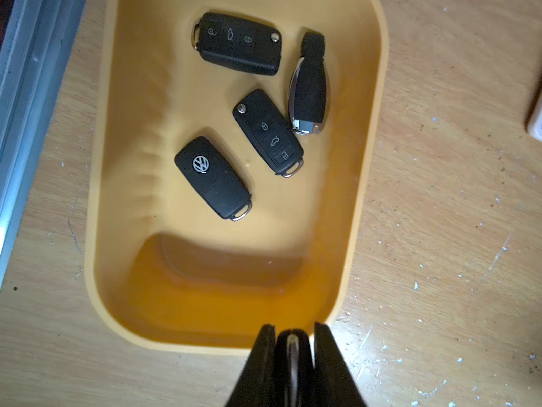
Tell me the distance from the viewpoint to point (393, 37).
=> 210 mm
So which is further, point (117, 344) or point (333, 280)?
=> Point (117, 344)
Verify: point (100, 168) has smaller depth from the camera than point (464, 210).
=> Yes
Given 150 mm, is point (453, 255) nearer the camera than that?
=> No
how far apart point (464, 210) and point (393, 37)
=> 184 mm
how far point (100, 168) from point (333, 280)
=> 170 mm
